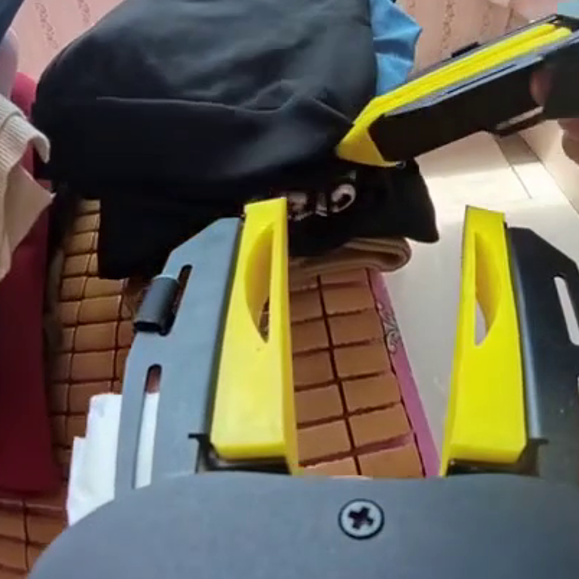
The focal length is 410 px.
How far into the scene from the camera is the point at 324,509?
5.4cm

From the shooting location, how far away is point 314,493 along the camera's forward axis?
5.7cm

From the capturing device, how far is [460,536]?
4.8cm

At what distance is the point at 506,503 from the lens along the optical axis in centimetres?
4.9

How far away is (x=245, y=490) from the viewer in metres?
0.058

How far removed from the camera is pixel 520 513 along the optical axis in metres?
0.048
